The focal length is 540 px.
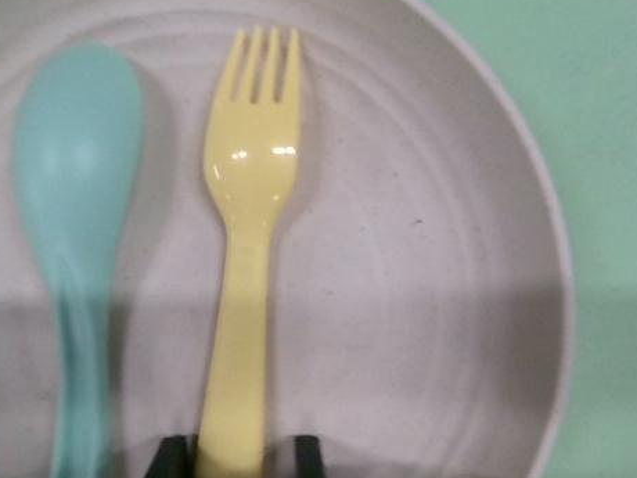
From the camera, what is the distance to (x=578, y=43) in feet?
0.539

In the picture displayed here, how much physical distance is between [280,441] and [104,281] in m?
0.069

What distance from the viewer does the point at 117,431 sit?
0.497 feet

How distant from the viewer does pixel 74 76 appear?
0.481ft

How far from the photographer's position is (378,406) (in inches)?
6.06

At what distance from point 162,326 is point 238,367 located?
1.07 inches

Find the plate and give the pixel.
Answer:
[492, 311]

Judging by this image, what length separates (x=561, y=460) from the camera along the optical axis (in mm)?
158

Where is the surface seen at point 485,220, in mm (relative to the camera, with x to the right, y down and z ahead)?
(45, -5, 149)

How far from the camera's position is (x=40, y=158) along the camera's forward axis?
0.142 m

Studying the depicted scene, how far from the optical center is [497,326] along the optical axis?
148 millimetres

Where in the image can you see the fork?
(241, 302)

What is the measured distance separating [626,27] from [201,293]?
14.5 cm

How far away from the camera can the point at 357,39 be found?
0.153 metres

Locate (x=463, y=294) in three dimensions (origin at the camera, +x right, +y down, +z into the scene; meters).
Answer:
(0.040, 0.016, 0.152)
